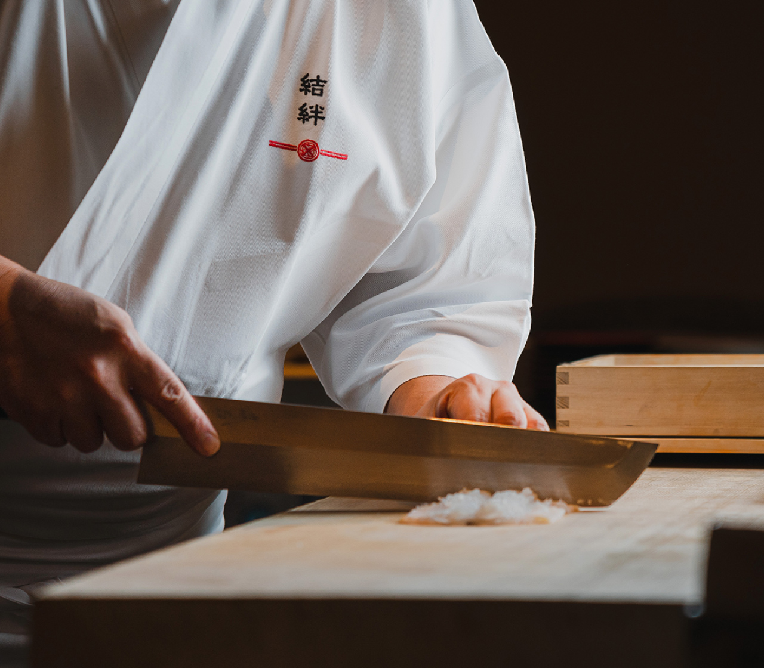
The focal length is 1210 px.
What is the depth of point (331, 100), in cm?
90.1
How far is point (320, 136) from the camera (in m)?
0.892
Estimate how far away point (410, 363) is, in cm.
89.2
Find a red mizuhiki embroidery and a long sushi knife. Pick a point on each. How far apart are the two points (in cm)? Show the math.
Red mizuhiki embroidery: at (308, 150), depth ≈ 89.1 cm
Long sushi knife: at (387, 454), depth ≈ 73.4 cm
Offset across the image ≈ 21.6 cm
Depth offset = 89.1 - 73.4 = 15.7 cm
Total distance = sqrt(offset across the image^2 + depth offset^2) = sqrt(21.6^2 + 15.7^2) = 26.7 cm
